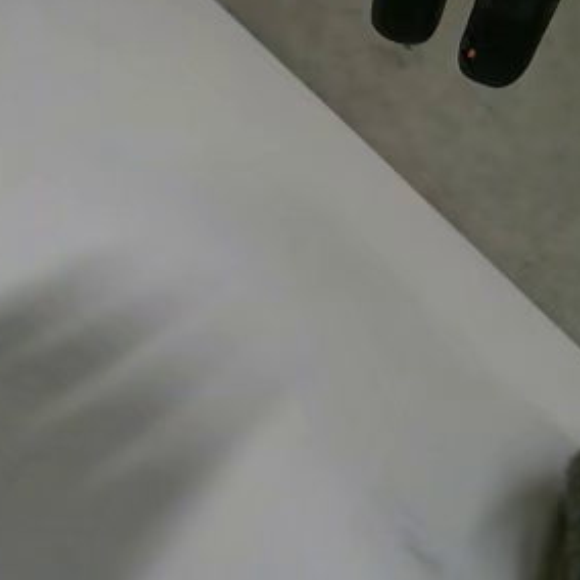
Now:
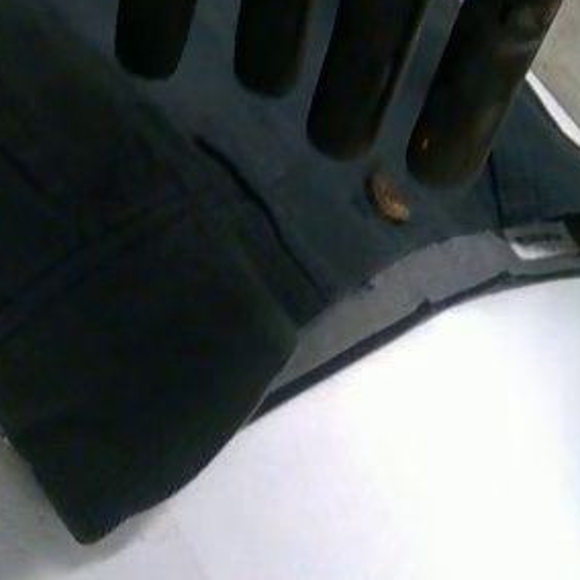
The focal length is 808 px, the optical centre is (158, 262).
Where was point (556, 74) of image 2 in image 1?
[311, 71]
